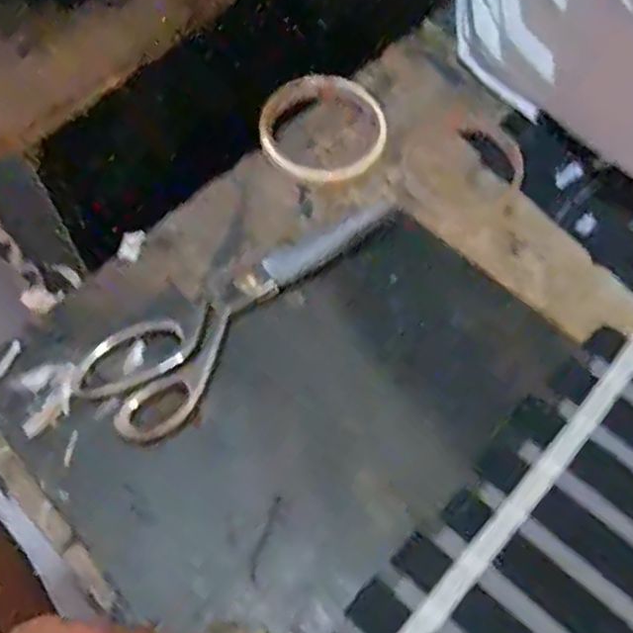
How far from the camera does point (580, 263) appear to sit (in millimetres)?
488

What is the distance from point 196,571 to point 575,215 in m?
0.337

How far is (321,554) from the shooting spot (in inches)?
15.22

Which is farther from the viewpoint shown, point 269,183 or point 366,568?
point 269,183

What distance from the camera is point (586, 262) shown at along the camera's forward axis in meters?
0.489

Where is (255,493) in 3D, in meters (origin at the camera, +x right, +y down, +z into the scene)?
(-0.034, 0.098, 0.402)

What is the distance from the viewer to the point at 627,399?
1.491 feet

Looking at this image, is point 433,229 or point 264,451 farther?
point 433,229

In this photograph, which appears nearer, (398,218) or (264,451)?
(264,451)

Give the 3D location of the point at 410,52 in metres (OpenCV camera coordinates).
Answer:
(0.073, -0.203, 0.566)

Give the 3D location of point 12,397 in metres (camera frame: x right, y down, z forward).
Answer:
(-0.182, 0.048, 0.429)

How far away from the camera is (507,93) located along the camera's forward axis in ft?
1.768

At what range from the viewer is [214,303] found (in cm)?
45.6

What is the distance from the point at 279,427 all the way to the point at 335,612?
10.4cm

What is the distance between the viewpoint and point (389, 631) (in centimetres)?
36.5

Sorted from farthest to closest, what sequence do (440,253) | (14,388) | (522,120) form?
(522,120)
(440,253)
(14,388)

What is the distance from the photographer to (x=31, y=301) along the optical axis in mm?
457

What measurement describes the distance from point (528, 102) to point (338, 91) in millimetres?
138

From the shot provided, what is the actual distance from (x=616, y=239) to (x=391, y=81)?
20.0 cm

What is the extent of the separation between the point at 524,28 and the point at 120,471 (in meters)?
0.411

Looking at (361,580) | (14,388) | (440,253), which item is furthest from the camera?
(440,253)

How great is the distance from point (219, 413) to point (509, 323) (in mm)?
189

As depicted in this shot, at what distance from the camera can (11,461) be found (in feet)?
1.334
